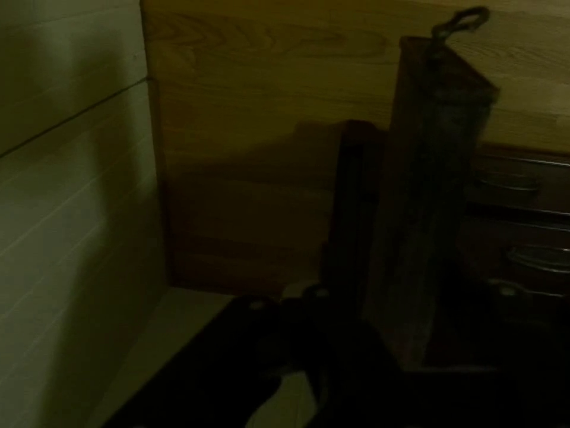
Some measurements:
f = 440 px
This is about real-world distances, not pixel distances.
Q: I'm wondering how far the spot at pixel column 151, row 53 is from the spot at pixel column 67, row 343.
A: Approximately 58.2 cm.
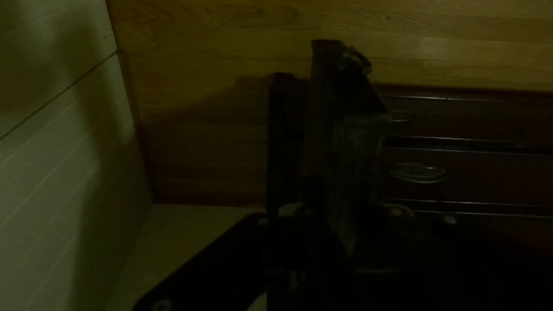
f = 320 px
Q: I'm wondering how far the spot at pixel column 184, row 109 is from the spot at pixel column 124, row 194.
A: Approximately 31.2 cm.
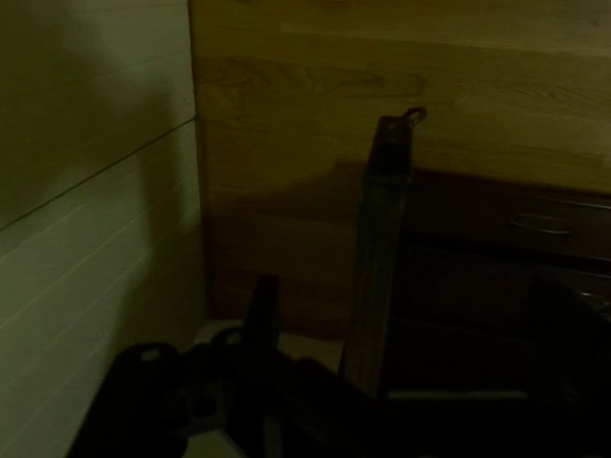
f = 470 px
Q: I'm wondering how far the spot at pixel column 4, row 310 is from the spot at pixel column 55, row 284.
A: Approximately 8.8 cm.
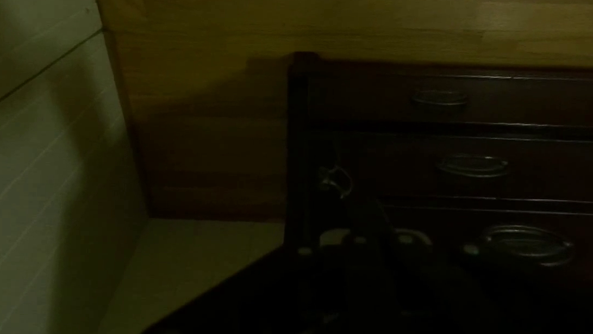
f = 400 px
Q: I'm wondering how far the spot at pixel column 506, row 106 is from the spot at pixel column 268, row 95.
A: Approximately 51.9 cm.
